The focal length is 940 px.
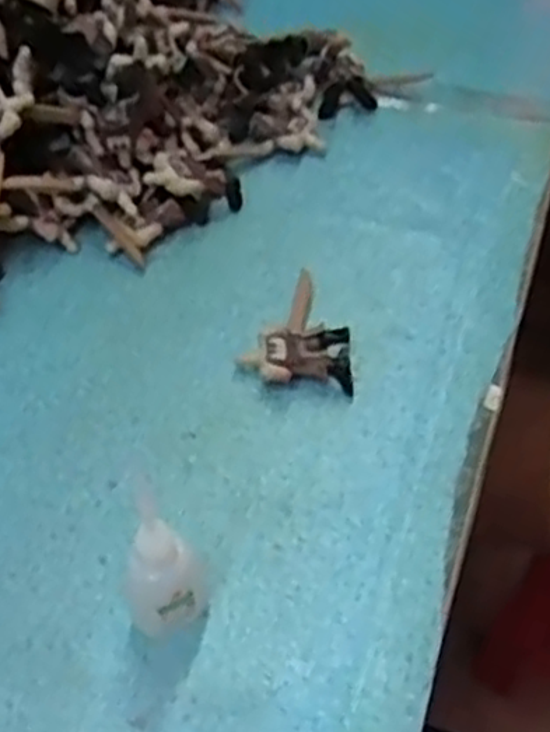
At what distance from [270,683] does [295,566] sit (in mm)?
57

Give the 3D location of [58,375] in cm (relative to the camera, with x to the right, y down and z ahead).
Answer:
(-11.5, 0.6, 49.5)

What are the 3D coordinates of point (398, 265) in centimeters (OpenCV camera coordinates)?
(7.1, -5.7, 54.9)

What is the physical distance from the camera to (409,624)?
402mm

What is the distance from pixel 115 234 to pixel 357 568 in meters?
0.247

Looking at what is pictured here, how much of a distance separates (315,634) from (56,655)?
112 millimetres

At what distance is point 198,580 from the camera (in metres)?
0.417

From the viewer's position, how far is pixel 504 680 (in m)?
1.064

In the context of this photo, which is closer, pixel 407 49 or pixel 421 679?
pixel 421 679

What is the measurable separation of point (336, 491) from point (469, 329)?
13.0 cm

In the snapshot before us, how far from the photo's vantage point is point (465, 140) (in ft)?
1.985

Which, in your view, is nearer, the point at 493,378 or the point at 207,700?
the point at 207,700

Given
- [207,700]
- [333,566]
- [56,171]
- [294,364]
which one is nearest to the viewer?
[207,700]

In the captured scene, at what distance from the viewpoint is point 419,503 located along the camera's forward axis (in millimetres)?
443

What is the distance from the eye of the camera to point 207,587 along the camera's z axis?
1.361 ft

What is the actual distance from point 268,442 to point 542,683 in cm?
73.0

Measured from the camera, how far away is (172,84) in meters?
0.607

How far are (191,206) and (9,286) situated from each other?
0.115 m

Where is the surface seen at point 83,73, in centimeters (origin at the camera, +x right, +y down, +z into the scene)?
(-10.5, -15.9, 52.5)

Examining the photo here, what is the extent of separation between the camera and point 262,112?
1.962 ft

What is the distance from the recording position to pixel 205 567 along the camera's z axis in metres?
0.422

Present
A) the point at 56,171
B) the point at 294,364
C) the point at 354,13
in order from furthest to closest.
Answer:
the point at 354,13, the point at 56,171, the point at 294,364
